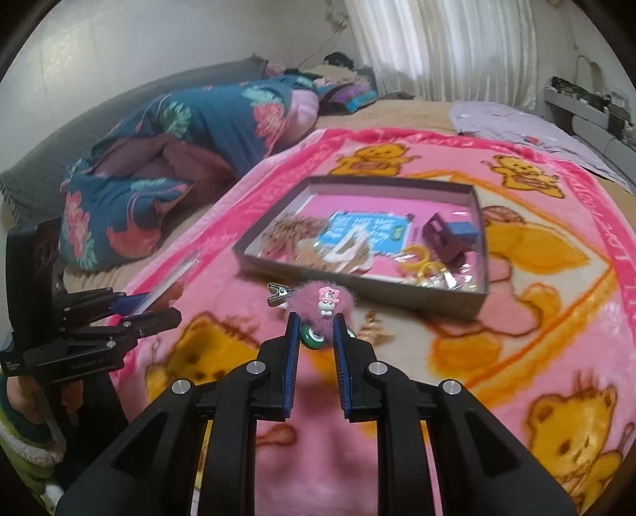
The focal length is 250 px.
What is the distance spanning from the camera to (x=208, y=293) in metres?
0.311

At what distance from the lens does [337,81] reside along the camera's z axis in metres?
1.694

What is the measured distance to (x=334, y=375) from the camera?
191 mm

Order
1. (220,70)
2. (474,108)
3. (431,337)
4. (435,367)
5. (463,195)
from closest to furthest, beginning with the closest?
(435,367) → (431,337) → (463,195) → (474,108) → (220,70)

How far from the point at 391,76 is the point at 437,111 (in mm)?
1625

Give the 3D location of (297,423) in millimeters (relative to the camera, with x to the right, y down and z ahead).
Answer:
(-14, 130, 163)

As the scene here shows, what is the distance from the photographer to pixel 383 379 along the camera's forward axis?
0.069 meters

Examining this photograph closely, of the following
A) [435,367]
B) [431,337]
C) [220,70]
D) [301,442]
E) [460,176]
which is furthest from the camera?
[220,70]

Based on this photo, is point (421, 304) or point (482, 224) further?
point (482, 224)

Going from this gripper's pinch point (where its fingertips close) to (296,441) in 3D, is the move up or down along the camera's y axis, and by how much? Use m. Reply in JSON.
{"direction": "down", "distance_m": 0.104}

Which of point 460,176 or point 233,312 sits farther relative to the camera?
point 460,176

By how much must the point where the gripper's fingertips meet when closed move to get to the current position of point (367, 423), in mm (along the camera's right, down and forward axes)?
(38, 88, 24)

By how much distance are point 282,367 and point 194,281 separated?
31.0 cm

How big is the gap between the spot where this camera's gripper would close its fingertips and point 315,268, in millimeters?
122

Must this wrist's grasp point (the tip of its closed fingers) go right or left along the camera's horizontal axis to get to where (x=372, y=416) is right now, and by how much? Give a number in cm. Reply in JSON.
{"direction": "right", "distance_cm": 1.7}

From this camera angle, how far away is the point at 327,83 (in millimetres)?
1567

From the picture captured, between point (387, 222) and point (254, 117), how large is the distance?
462 mm

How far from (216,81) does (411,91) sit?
195.1cm

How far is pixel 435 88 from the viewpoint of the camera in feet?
6.010

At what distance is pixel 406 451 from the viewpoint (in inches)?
1.63

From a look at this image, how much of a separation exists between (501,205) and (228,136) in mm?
593

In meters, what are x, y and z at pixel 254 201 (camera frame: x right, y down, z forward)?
(-0.131, -0.128, 0.506)

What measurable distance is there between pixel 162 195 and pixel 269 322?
43.4 cm

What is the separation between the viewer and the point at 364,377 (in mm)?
75

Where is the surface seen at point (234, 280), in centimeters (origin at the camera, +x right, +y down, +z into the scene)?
(-11.1, 2.7, 32.3)

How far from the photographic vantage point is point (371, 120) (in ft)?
3.088

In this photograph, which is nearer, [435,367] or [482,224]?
[435,367]
